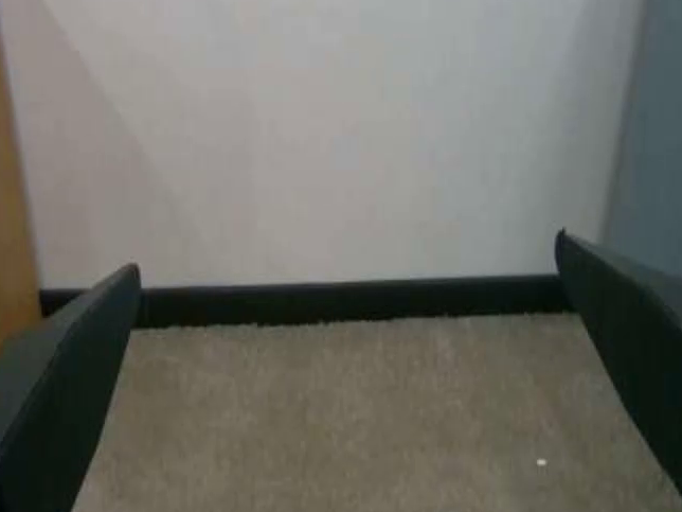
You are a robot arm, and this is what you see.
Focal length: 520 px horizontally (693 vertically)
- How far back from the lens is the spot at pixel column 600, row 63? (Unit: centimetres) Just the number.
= 72.8
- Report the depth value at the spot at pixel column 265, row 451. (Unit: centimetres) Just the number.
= 62.4
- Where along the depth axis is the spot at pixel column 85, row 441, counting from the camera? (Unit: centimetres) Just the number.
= 9.4
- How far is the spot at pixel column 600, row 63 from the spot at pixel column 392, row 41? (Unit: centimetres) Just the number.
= 30.0
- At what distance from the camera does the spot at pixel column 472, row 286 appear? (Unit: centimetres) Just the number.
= 82.2
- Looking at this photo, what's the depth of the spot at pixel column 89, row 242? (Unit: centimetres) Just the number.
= 71.7
